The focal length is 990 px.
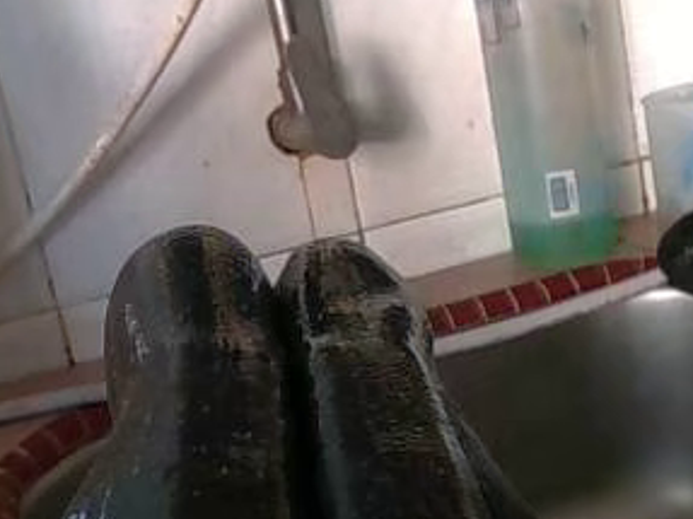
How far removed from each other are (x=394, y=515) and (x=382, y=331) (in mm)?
22

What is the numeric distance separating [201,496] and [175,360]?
15 millimetres

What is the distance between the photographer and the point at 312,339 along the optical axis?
0.265 ft

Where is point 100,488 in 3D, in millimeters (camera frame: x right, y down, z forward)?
(-17, 15, 64)

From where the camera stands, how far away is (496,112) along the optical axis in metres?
0.586

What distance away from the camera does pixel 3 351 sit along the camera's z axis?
21.70 inches

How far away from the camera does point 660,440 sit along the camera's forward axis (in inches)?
22.74

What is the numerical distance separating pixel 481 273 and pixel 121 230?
22.2cm

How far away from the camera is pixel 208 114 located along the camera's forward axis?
0.569 m

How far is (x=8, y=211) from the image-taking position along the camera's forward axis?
53.9 centimetres

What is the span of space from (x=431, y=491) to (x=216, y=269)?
0.112 ft

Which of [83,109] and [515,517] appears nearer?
[515,517]

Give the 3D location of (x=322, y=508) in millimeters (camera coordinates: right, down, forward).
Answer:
(-2, 16, 65)

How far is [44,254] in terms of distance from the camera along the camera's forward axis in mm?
550

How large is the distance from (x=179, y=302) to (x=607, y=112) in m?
0.608

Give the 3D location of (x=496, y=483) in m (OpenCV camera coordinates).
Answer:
(0.010, 0.015, 0.068)

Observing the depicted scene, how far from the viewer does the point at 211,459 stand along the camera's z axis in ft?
0.205

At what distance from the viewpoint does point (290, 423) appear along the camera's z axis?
0.071m

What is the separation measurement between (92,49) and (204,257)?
48.4 cm
